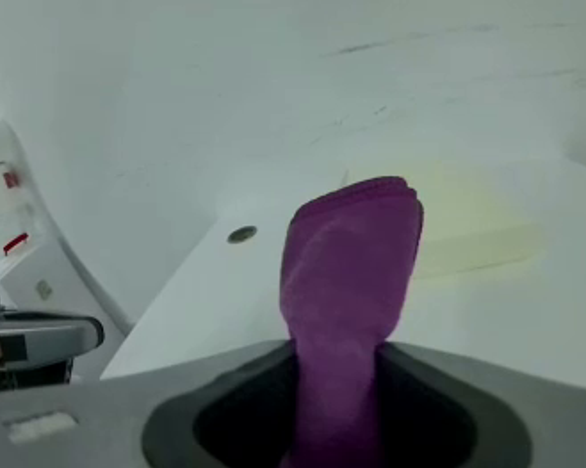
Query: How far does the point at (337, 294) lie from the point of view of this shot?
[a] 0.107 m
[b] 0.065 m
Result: a
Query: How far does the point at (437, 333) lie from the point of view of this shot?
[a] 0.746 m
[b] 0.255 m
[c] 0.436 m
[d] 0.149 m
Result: b
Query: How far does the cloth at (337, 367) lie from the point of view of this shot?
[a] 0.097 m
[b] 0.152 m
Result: a
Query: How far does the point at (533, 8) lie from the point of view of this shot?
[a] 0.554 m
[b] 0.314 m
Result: b
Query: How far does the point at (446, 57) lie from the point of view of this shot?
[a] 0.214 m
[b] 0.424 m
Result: b
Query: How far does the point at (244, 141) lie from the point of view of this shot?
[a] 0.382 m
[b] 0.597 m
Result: b
